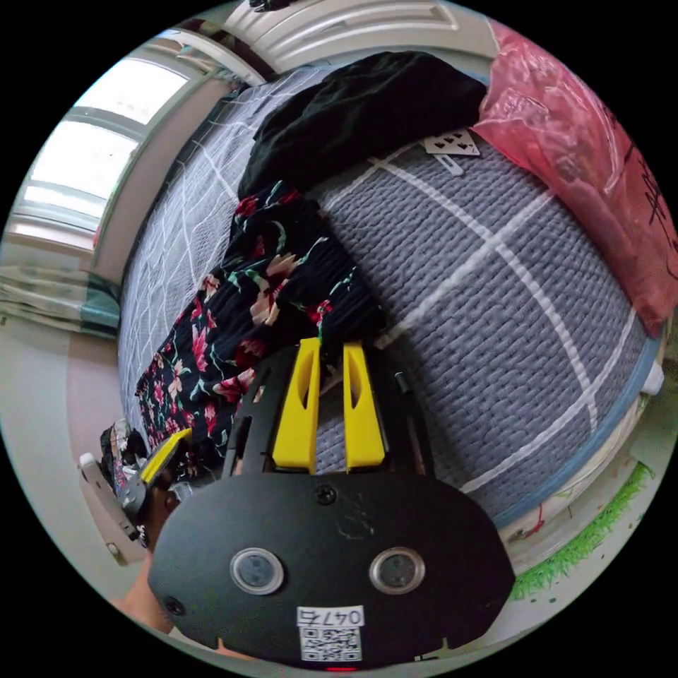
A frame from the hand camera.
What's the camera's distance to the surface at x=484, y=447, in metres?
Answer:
about 0.123 metres
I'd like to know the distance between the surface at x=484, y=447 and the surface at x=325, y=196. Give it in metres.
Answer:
about 0.300 metres
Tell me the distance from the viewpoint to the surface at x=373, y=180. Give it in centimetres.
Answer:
about 17.4 centimetres
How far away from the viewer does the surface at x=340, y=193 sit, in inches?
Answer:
about 7.5 inches
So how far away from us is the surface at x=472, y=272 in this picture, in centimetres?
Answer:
about 13.3 centimetres
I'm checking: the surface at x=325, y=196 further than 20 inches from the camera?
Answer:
nope
